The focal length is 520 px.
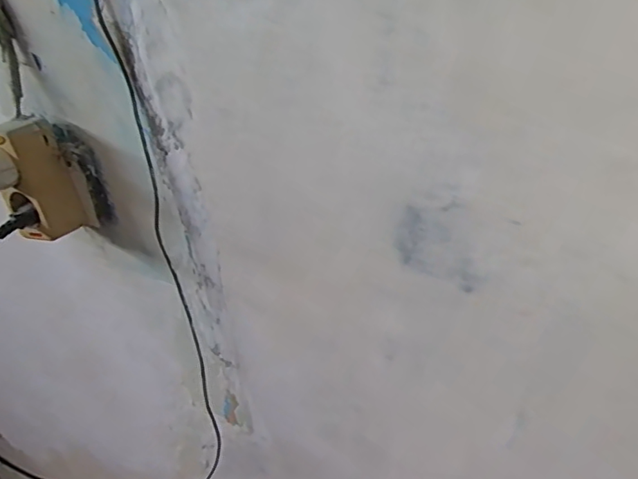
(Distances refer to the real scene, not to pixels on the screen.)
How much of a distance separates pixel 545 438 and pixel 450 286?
6.02 inches

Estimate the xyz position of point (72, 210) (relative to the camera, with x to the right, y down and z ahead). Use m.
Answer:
(-0.229, -0.027, 0.485)

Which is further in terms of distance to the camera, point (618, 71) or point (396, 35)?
point (396, 35)

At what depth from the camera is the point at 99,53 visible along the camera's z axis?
0.423 m

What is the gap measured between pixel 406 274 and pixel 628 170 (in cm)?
16.3

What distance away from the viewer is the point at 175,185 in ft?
1.503

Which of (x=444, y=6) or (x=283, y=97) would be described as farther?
(x=283, y=97)

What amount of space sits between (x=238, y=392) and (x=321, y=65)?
1.228ft

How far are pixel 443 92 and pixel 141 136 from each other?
0.842ft

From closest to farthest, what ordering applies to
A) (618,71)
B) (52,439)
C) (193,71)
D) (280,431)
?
1. (618,71)
2. (193,71)
3. (280,431)
4. (52,439)

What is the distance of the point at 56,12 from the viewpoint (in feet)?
1.392

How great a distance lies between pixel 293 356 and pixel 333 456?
12.9 centimetres

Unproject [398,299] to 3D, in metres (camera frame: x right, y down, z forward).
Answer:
(0.063, 0.047, 0.406)

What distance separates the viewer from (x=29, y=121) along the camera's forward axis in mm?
471

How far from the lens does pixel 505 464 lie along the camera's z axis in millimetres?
441

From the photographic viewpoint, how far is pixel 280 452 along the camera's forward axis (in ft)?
1.935

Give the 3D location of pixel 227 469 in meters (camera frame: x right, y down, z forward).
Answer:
(-0.117, 0.292, 0.661)

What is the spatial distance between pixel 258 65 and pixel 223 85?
0.116ft

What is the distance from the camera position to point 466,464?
0.461 metres

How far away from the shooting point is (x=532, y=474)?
432 millimetres

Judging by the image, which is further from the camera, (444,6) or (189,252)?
(189,252)

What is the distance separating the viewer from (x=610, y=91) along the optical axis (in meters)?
0.280

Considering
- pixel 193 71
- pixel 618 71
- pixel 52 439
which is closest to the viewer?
pixel 618 71
